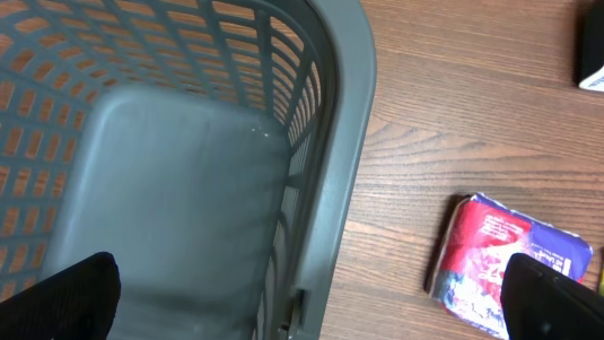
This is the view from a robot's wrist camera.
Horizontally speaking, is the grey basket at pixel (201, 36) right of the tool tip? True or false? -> False
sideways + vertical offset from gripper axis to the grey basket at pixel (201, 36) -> Left 72 millimeters, up 26 millimeters
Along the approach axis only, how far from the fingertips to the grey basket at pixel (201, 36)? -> 193 millimeters
